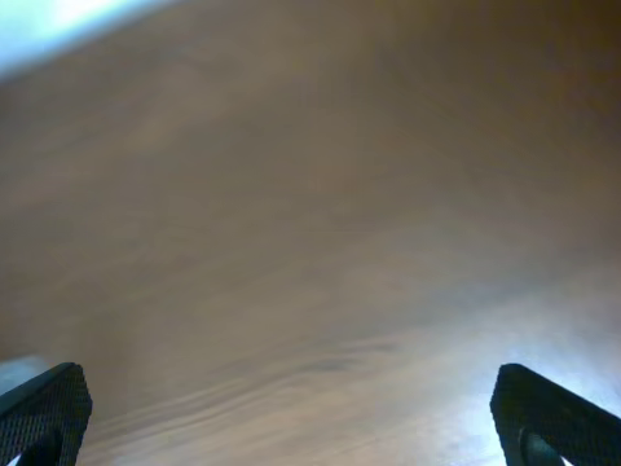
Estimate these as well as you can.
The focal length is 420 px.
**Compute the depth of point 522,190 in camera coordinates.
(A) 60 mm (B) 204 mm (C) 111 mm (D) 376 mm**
(D)

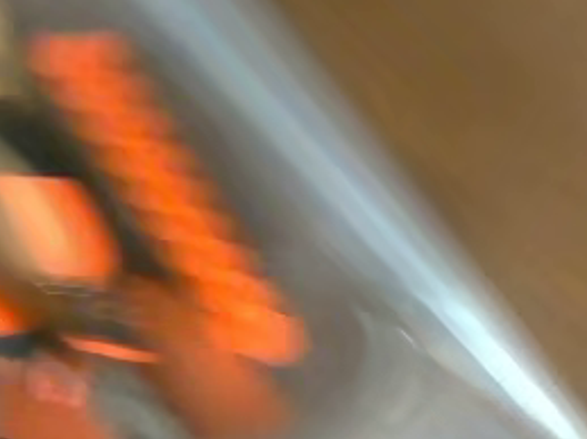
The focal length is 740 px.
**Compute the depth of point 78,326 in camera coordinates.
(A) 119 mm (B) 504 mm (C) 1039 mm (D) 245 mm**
(D)

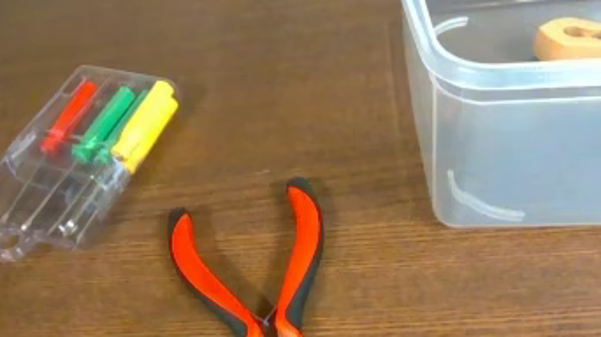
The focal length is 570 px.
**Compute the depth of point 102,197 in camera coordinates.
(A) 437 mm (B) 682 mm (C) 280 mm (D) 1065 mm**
(C)

